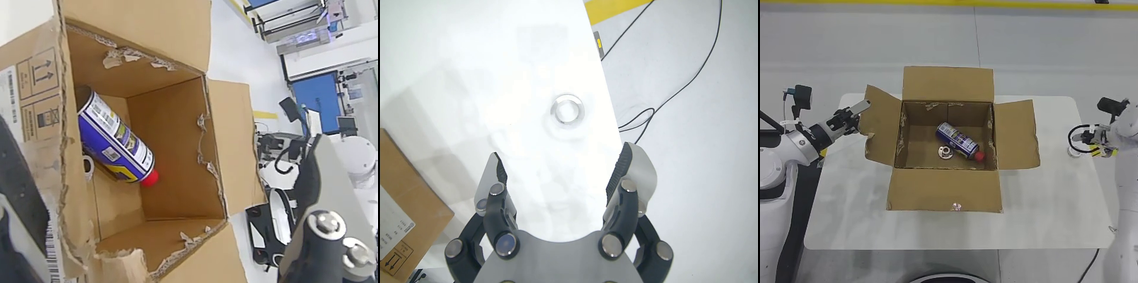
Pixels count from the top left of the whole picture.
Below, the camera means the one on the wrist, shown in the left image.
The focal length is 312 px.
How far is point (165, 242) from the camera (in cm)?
38.6
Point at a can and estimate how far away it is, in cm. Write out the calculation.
Pixel: (115, 139)
Edges: (91, 158), (126, 125)
Size in pixels = sqrt((126 - 91)**2 + (158 - 125)**2) = 48 px
Physical size ~ 6.7 cm
Distance from the camera = focal length * physical size / size in pixels = 312 * 6.7 / 48 = 43.6 cm
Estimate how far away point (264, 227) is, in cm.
294.1
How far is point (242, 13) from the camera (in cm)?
448.5
